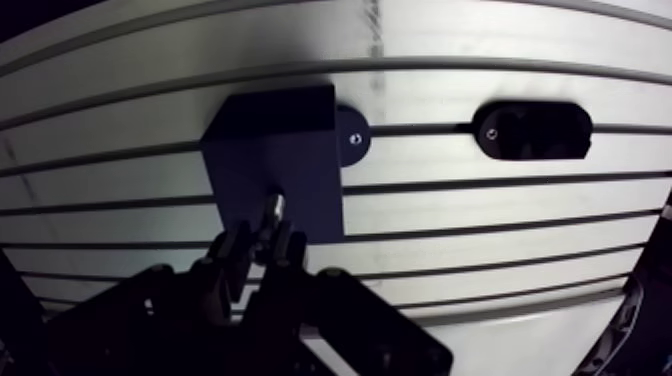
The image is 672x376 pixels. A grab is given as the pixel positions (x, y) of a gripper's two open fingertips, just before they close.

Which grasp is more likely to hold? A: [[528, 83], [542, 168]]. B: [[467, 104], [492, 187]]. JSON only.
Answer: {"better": "A", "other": "slips"}

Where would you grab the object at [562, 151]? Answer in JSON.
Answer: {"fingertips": [[517, 82], [551, 168]]}

